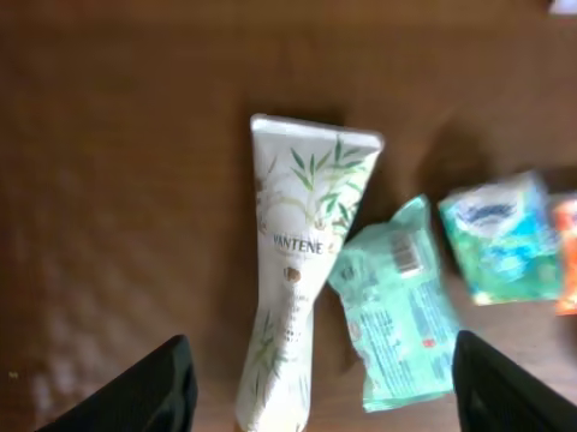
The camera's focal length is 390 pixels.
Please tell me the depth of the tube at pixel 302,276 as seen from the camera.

It's roughly 21.4 cm from the lens.

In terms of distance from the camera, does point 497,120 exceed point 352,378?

no

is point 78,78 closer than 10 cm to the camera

no

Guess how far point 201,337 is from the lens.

About 28.0 cm.

